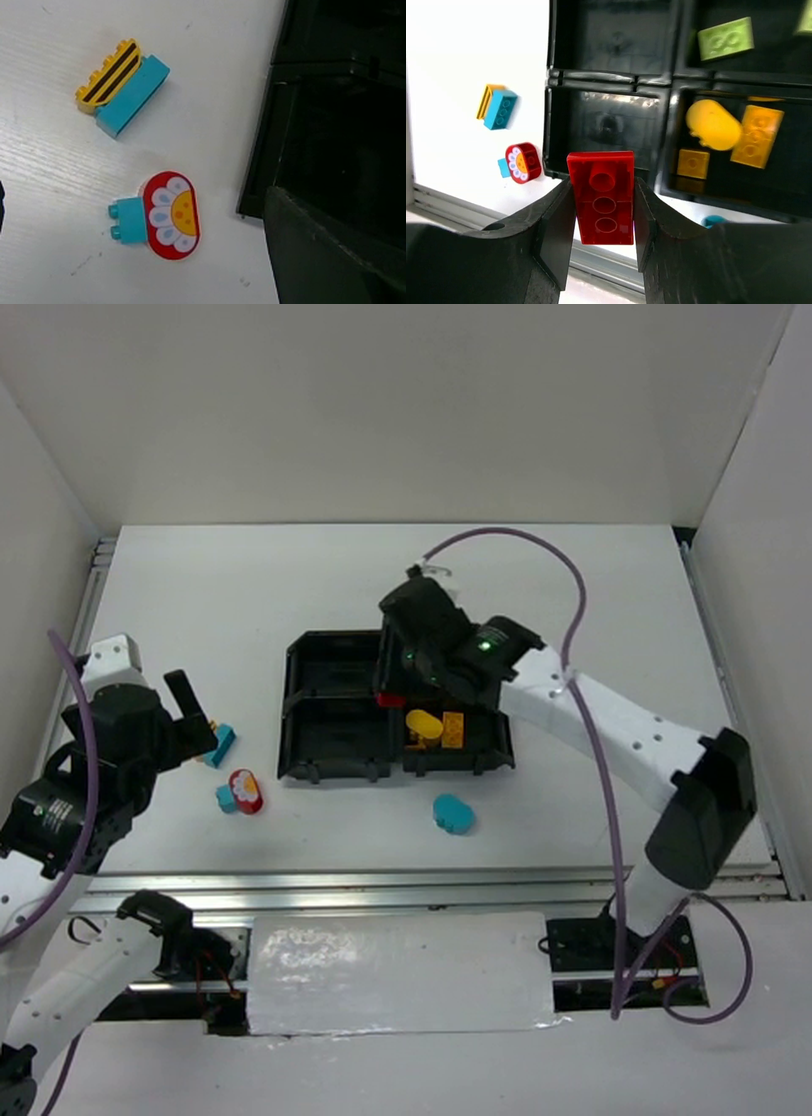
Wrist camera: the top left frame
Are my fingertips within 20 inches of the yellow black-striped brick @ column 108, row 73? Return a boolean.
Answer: true
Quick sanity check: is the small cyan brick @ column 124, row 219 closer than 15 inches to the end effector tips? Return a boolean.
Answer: true
